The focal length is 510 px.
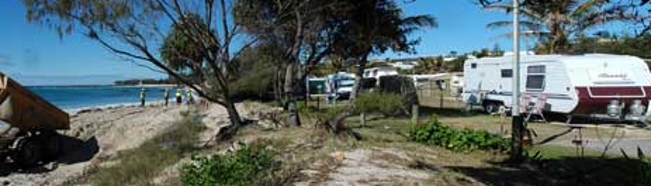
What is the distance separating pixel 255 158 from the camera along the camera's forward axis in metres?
5.93

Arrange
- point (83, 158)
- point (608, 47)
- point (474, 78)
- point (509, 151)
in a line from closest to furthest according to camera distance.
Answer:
point (509, 151) < point (83, 158) < point (474, 78) < point (608, 47)

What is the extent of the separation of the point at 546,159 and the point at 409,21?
55.9 feet

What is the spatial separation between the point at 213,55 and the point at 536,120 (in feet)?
34.0

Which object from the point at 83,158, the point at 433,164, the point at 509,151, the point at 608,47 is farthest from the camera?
the point at 608,47

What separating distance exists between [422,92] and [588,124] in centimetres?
2419

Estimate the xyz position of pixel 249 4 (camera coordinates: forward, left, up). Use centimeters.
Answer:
(1314, 193, 225)

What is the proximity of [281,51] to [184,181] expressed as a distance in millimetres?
11225

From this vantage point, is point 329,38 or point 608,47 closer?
point 329,38

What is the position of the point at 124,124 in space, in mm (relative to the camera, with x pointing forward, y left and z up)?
(19533, 7505, -1187)

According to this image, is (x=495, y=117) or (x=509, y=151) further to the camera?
(x=495, y=117)

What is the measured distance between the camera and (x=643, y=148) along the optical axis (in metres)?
9.71

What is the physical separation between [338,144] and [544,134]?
6.81 meters

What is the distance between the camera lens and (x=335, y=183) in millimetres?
5017

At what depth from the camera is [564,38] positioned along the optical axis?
2247cm

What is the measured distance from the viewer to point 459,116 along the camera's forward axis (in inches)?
720

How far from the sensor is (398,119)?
1645 cm

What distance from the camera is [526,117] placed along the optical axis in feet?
52.1

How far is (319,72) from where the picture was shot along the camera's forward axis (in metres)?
44.8

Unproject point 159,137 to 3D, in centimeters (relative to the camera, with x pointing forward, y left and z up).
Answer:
(1284, 409, -110)

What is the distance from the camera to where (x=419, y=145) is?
333 inches

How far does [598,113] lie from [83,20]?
14139mm

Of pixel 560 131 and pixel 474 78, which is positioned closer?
pixel 560 131
